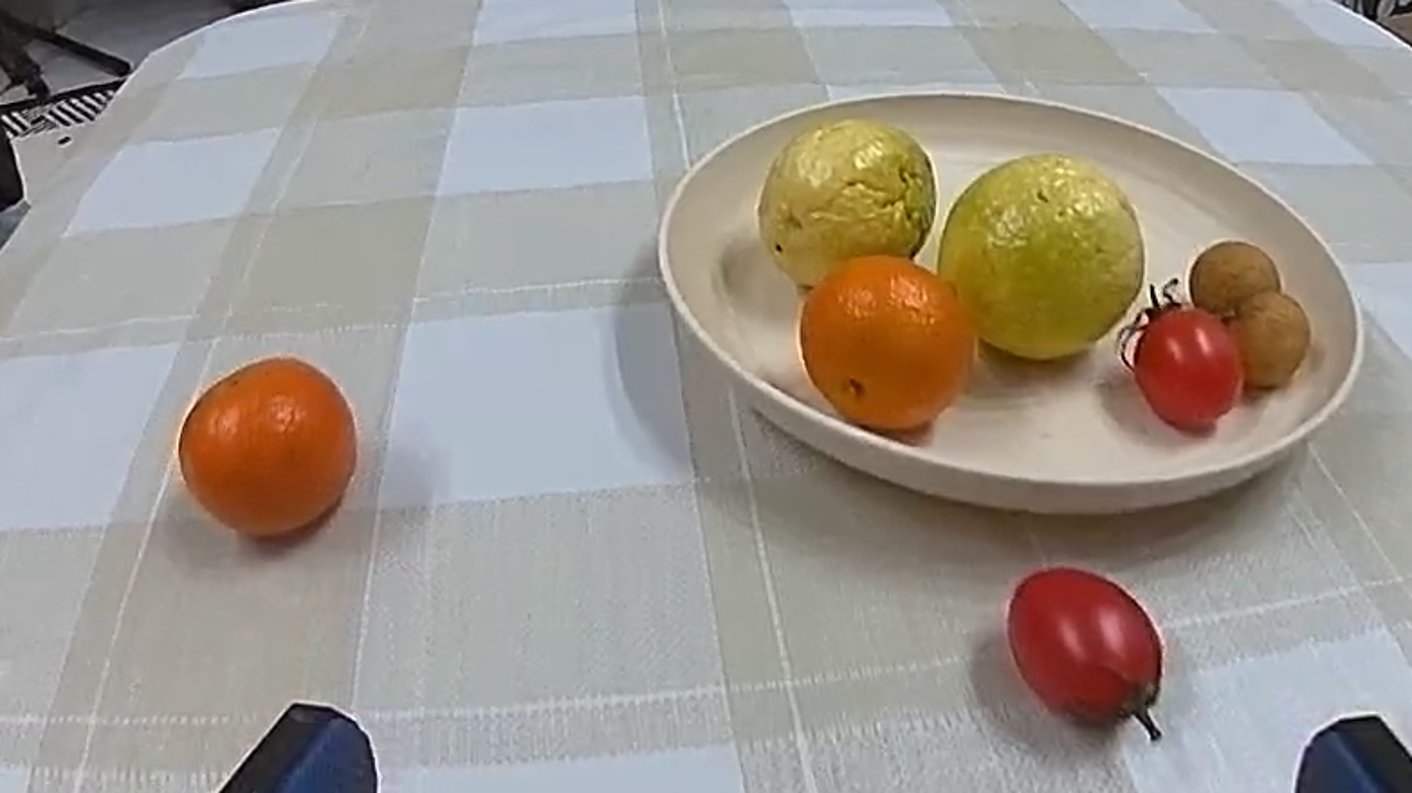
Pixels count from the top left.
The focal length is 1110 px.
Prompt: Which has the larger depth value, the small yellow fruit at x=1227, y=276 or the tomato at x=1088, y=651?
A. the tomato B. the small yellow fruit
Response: B.

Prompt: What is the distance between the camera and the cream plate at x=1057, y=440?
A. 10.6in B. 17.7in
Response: A.

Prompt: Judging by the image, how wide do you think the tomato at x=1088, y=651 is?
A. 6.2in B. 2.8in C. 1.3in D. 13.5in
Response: C.

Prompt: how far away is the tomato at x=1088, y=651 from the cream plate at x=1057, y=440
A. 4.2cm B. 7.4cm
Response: B.

